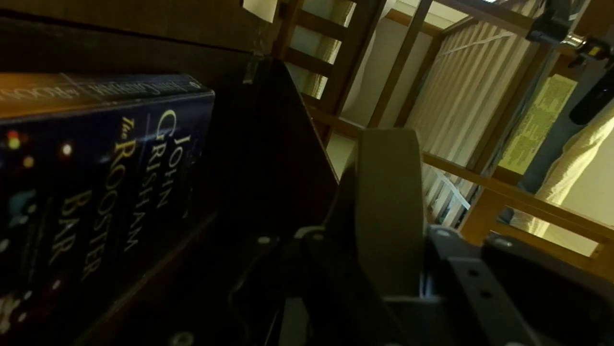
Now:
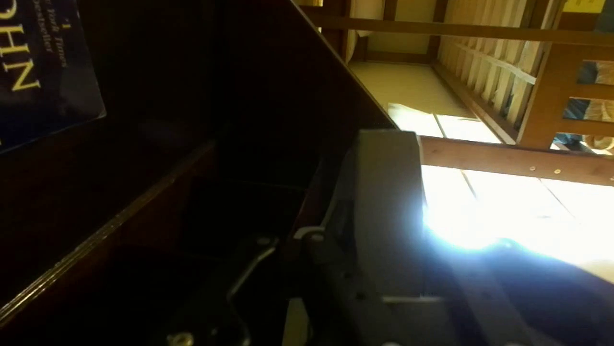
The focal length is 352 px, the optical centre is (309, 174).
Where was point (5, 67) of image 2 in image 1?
[160, 194]
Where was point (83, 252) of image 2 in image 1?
[117, 306]
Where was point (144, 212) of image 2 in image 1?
[159, 273]
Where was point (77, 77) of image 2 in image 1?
[184, 193]
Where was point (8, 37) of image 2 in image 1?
[168, 176]
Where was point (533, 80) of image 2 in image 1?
[467, 206]
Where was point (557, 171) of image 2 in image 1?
hidden
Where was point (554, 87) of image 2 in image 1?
[481, 218]
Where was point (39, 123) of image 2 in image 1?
[157, 226]
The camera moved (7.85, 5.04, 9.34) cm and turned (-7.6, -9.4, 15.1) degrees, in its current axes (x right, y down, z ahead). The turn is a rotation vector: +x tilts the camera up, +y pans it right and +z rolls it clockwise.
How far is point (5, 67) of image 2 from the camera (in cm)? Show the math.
Same point in image 1: (160, 194)
Lens distortion: small
With the camera's turn undone = (160, 194) rotated by (7.6, 9.4, -15.1) degrees = (228, 177)
Shift in x = 228 - 5 = 223 px
Pixels from centre = 228 - 309 = -81 px
Depth = (focal length * move right - pixels from centre * move ahead) / shift = (352 * 7.85 - (-81) * 9.34) / 223 = (2763.2 - (-756.54)) / 223 = 3519.74 / 223 = 15.8 cm
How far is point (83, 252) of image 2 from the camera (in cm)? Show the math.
Same point in image 1: (117, 306)
Lens distortion: small
With the camera's turn undone = (117, 306) rotated by (7.6, 9.4, -15.1) degrees = (222, 282)
Shift in x = 222 - 83 = 139 px
Pixels from centre = 222 - 309 = -87 px
Depth = (focal length * move right - pixels from centre * move ahead) / shift = (352 * 7.85 - (-87) * 9.34) / 139 = (2763.2 - (-812.58)) / 139 = 3575.78 / 139 = 25.7 cm
